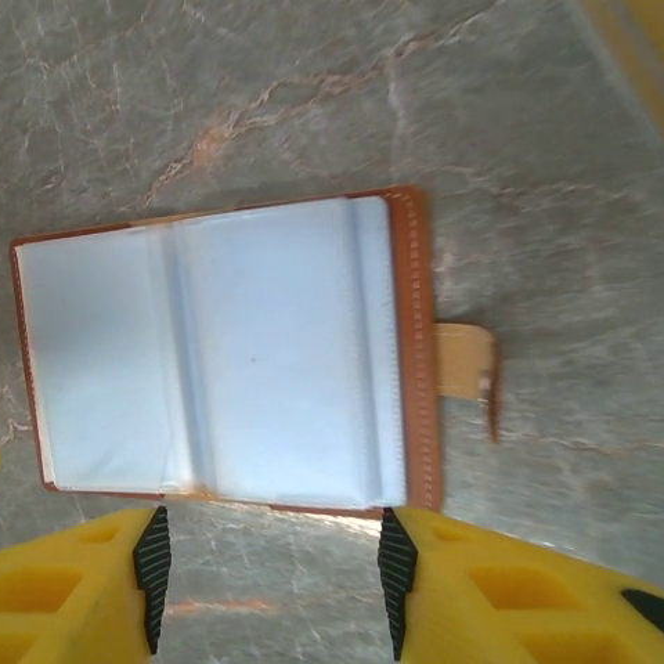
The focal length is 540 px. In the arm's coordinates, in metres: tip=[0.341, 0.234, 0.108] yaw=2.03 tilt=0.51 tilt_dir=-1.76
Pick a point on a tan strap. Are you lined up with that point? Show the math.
Tan strap: at (468, 365)
Going straight down, the gripper lands at: (380, 408)
Gap right in the picture ≈ 0.024 m
Gap up in the picture ≈ 0.014 m
Picture right, in the arm's axes = (cos(yaw), sin(yaw)) = (cos(2.03), sin(2.03)) = (-0.443, 0.896)
Picture up, in the arm's axes = (-sin(yaw), cos(yaw)) = (-0.896, -0.443)
Move = gap right * picture right + gap up * picture up = 0.024 * (-0.443, 0.896) + 0.014 * (-0.896, -0.443) = (-0.023, 0.015) m
Goal = tip + move = (0.341, 0.234) + (-0.023, 0.015) = (0.318, 0.249) m
Distance to move = sqrt((-0.023)^2 + 0.015^2) = 0.027 m
Lined up (within 0.02 m)? 0.027 >= 0.02, so no
